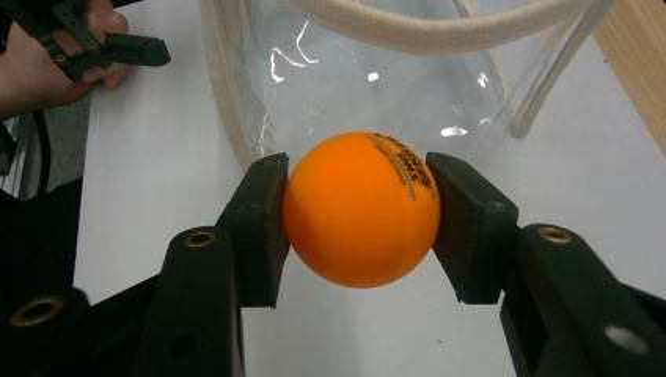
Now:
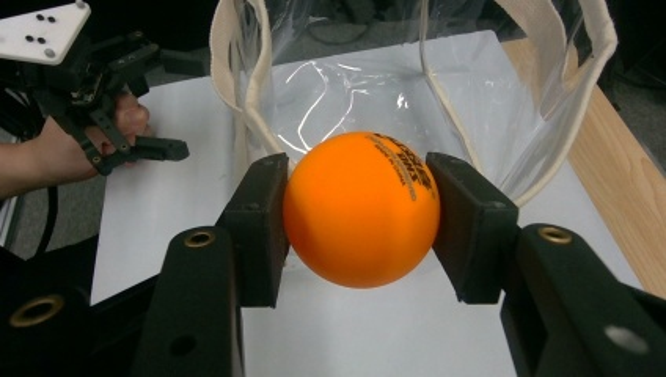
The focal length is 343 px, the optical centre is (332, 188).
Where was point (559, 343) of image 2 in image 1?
on the gripper
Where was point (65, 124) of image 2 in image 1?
[25, 23]
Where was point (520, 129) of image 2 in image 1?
[552, 31]
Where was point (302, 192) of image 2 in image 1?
moved
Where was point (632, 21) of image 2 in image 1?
out of view
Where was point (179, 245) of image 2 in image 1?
on the gripper
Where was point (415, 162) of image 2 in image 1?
on the gripper
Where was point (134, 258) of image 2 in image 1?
[122, 183]
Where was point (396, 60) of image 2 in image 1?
out of view
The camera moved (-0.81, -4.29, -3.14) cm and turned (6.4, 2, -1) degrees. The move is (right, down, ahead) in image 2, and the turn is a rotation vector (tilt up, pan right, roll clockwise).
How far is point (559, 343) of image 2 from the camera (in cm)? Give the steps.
Match in image 1: it moves with the camera, so can't triangulate
Depth by eye ≈ 5.3 cm
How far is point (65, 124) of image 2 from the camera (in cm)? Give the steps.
Match in image 1: (25, 23)
Lens distortion: small
With the camera's turn undone = (25, 23) rotated by (-6.4, -2, 1) degrees = (21, 58)
Disparity in y = 58 - 124 = -66 px
Pixels from centre = 58 - 188 = -130 px
Depth = (focal length × move down - pixels from centre × move ahead) / disparity = (343 × (-4.29) - (-130) × (-3.14)) / (-66) = (-1471.47 - 408.2) / (-66) = -1879.67 / (-66) = 28.5 cm
